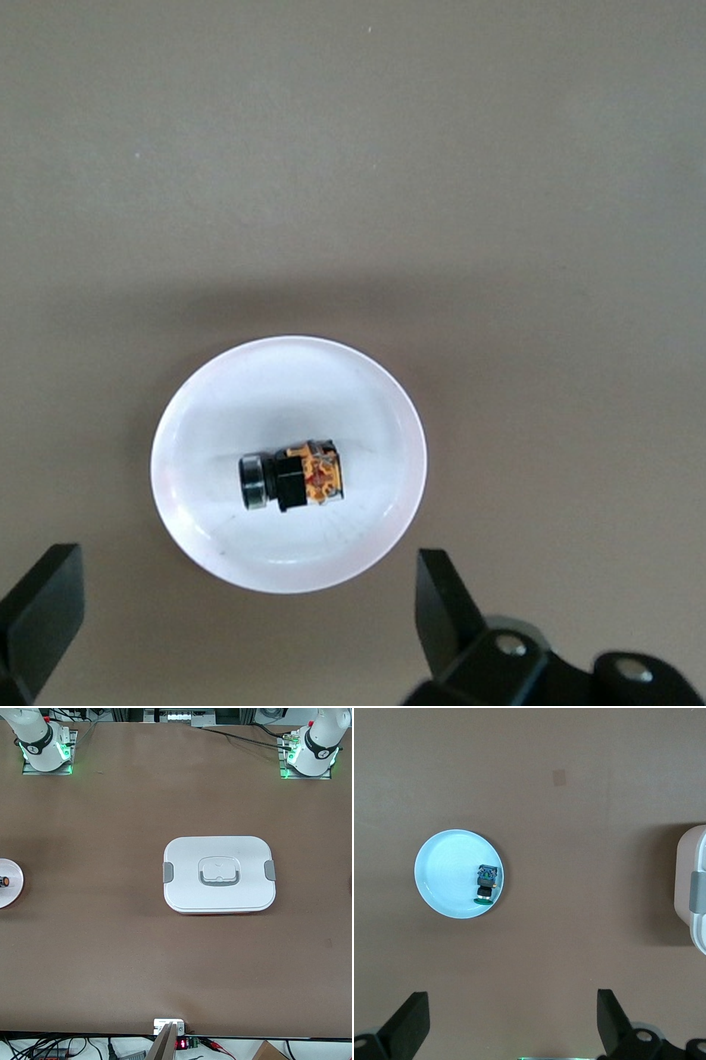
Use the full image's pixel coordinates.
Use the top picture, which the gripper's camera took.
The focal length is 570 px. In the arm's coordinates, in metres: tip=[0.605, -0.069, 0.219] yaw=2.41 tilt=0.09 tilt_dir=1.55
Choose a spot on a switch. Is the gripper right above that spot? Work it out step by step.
Switch: pixel (291, 480)
Where the gripper would land: (251, 384)
Error right in the image ≈ 0.025 m
Error up in the image ≈ -0.057 m
Image right, in the arm's axes = (cos(yaw), sin(yaw)) = (cos(2.41), sin(2.41)) = (-0.744, 0.668)
Image up, in the arm's axes = (-sin(yaw), cos(yaw)) = (-0.668, -0.744)
Move = error right × image right + error up × image up = 0.025 × (-0.744, 0.668) + (-0.057) × (-0.668, -0.744) = (0.019, 0.059) m
New position = tip + move = (0.605, -0.069) + (0.019, 0.059) = (0.624, -0.010) m
Length of the move = √(0.019² + 0.059²) = 0.062 m
Lined up (within 0.02 m)? 0.062 ≥ 0.02, so no
